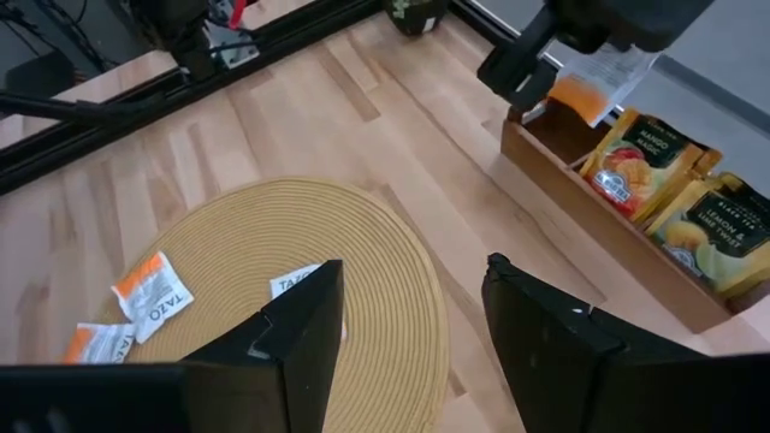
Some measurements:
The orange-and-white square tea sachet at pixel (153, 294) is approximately 2.6 inches in width.
